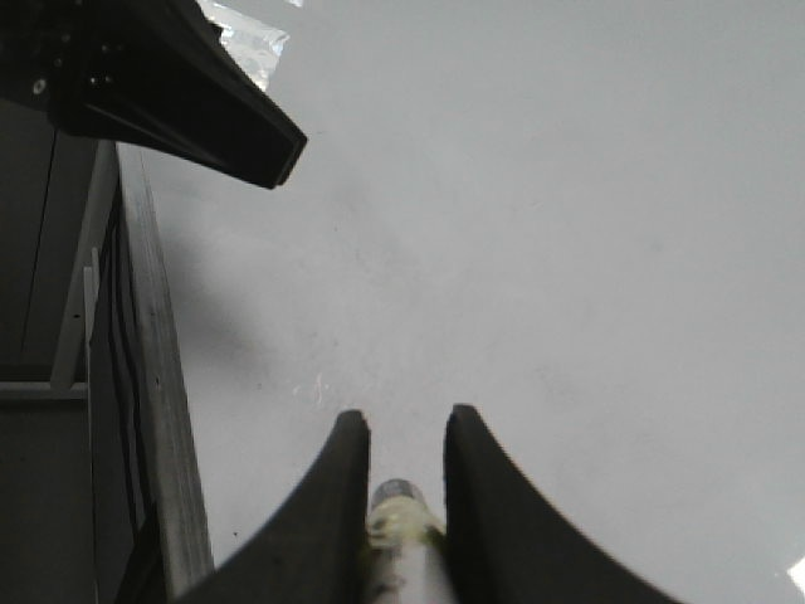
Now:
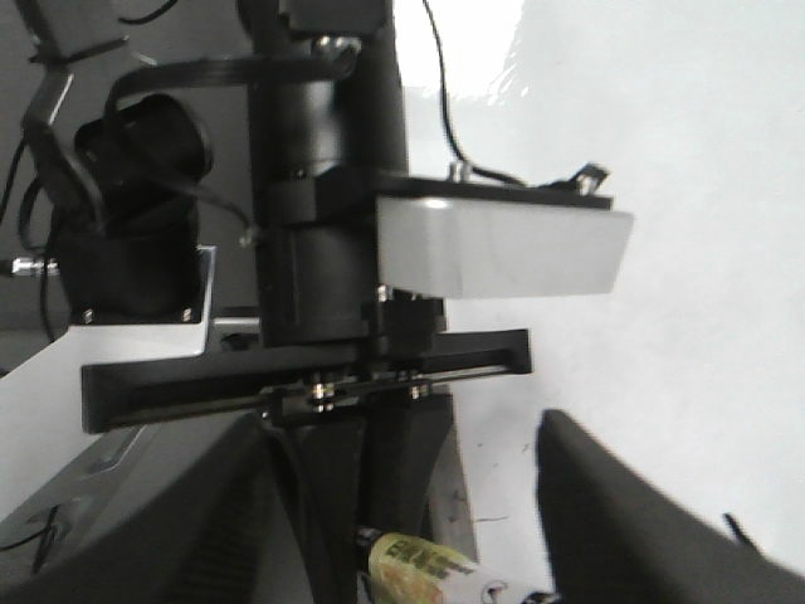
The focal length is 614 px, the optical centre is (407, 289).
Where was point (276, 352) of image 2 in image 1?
moved
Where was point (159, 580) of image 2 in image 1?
on the gripper
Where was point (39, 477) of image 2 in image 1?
out of view
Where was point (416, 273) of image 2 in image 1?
moved
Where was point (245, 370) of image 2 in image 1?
moved
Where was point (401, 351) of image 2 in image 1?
moved
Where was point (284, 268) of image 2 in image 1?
moved
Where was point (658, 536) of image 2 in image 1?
on the gripper
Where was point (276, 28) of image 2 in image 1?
moved
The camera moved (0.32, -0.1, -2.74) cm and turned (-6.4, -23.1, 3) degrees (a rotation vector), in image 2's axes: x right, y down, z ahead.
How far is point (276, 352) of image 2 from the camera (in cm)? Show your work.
Same point in image 1: it moved, so can't triangulate
Depth: about 18.3 cm
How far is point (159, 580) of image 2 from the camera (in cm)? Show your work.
Same point in image 1: it moves with the camera, so can't triangulate
Depth: about 6.6 cm
